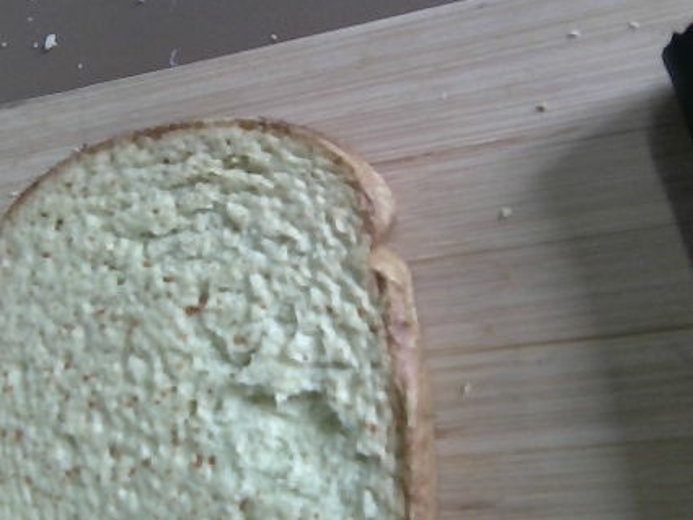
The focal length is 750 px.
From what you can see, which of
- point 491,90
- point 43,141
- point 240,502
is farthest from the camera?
point 43,141

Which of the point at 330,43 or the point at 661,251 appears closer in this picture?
the point at 661,251

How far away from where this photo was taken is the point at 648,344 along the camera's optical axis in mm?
163

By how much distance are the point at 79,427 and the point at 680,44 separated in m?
0.151

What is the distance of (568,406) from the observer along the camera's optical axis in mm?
165

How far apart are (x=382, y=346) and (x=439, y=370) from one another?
2.1cm

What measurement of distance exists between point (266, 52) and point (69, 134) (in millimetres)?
60

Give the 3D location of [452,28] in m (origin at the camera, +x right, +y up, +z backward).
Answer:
(0.026, 0.057, -0.184)

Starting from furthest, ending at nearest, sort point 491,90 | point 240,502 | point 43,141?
point 43,141, point 491,90, point 240,502

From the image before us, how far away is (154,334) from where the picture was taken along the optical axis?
16.9cm

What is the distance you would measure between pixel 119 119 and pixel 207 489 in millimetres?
102

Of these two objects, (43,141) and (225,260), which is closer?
(225,260)

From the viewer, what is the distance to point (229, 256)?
0.552ft

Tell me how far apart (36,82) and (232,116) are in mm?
80

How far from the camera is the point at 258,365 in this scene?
162 mm

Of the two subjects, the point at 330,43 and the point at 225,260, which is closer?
the point at 225,260

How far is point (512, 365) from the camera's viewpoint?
0.169 metres

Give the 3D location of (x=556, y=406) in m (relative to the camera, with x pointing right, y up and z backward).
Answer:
(0.045, -0.032, -0.166)

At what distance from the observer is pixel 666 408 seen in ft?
0.527

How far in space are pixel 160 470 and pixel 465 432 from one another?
6.8 cm

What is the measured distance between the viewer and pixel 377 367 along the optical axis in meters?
0.157

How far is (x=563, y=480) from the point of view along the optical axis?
0.163 meters

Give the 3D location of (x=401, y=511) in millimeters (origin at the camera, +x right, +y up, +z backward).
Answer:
(11, -50, -153)
